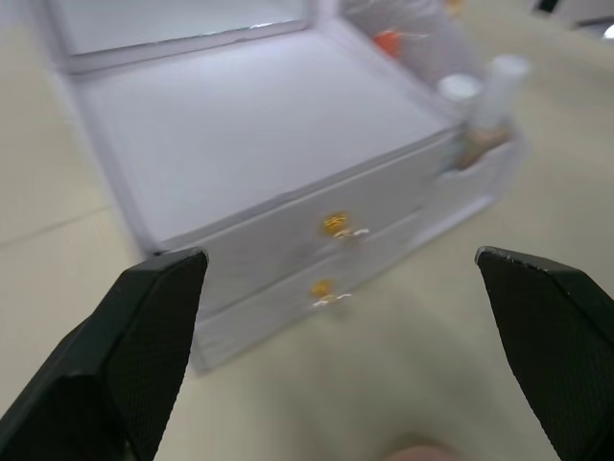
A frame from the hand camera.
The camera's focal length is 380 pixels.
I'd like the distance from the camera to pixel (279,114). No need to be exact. 7 inches
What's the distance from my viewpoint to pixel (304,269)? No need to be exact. 8 inches
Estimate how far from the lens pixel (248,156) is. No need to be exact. 7 inches
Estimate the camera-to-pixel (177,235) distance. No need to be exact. 5 inches
